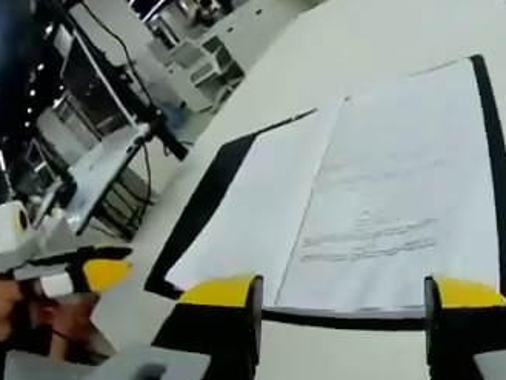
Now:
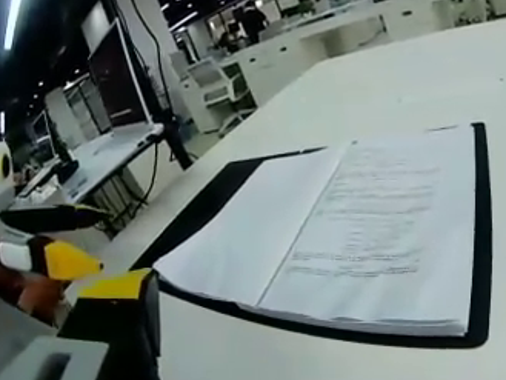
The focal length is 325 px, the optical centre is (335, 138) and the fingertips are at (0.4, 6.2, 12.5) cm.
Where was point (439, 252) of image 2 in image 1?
[457, 215]
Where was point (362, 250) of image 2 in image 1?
[374, 224]
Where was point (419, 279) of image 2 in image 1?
[441, 251]
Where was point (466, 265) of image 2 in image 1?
[489, 227]
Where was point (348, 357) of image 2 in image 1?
[379, 348]
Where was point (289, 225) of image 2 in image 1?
[294, 206]
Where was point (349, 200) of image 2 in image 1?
[352, 167]
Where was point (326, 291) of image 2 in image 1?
[345, 279]
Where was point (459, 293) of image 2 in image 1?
[486, 263]
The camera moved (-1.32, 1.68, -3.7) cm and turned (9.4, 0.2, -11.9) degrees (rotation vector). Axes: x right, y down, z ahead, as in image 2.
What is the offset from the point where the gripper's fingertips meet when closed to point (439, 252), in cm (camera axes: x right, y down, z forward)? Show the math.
In image 1: (457, 215)
Lens distortion: large, but it mostly cancels out here
With the camera's turn undone = (457, 215) rotated by (-9.4, -0.2, 11.9) degrees = (438, 299)
Disparity in y = 299 - 252 = 47 px
Pixels from centre = 299 - 138 = 161 px
Depth = (focal length × move down - pixels from centre × move ahead) / disparity = (325 × 1.68 - 161 × (-3.7)) / 47 = (546 - (-595.7)) / 47 = 1141.7 / 47 = 24.3 cm
Right of the camera ≈ 8.4 cm
Down from the camera ≈ 9.2 cm
From the fingertips = (right, down, depth) - fingertips = (8.4, 9.2, 24.3) - (0.4, 6.2, 12.5) = (8.0, 3.0, 11.8) cm
Is that point where the fingertips would close? no
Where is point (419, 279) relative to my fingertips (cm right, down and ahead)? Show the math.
In image 1: (441, 251)
Lens distortion: large, but it mostly cancels out here
With the camera's turn undone = (441, 251) rotated by (-9.4, -0.2, 11.9) degrees = (415, 336)
Disparity in y = 336 - 279 = 57 px
Pixels from centre = 336 - 138 = 198 px
Depth = (focal length × move down - pixels from centre × move ahead) / disparity = (325 × 1.68 - 198 × (-3.7)) / 57 = (546 - (-732.6)) / 57 = 1278.6 / 57 = 22.4 cm
Right of the camera ≈ 6.3 cm
Down from the camera ≈ 10.7 cm
From the fingertips = (right, down, depth) - fingertips = (6.3, 10.7, 22.4) - (0.4, 6.2, 12.5) = (5.9, 4.5, 9.9) cm
Is that point where the fingertips would close? no
